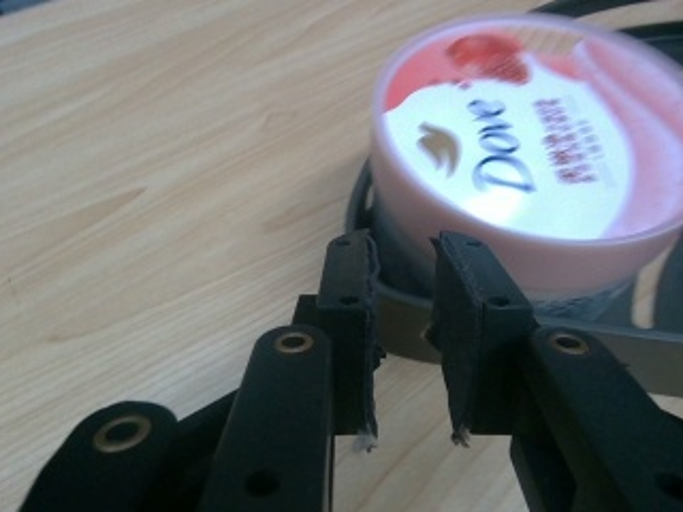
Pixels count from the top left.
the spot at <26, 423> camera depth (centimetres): 15.8
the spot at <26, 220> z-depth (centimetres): 20.7
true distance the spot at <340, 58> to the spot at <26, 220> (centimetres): 17.7
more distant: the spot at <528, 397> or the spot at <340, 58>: spot at <340, 58>
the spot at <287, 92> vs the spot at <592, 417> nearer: spot at <592, 417>
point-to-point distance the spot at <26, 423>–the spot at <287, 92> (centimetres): 18.6
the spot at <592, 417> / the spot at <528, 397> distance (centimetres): 1.7
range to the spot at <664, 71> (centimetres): 13.5
